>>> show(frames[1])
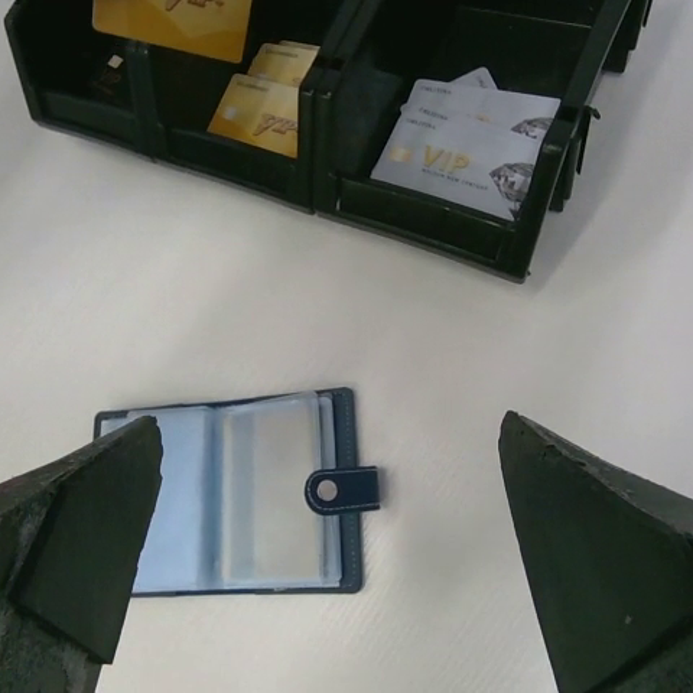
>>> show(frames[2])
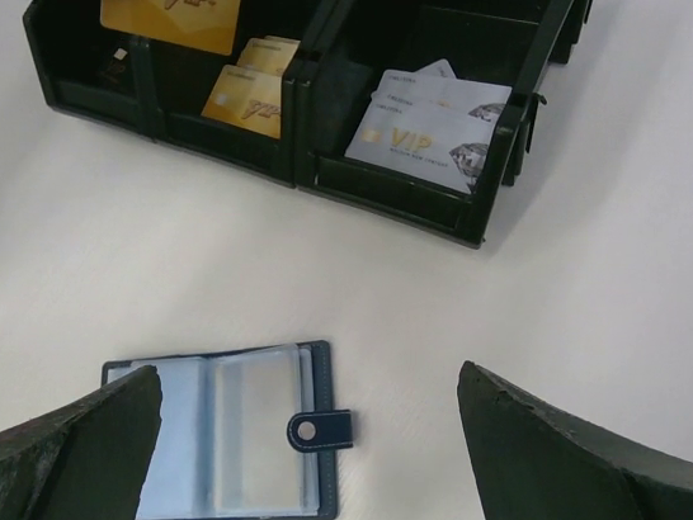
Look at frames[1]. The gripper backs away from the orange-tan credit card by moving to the right.
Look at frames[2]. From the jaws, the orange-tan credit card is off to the left as seen in the photo.
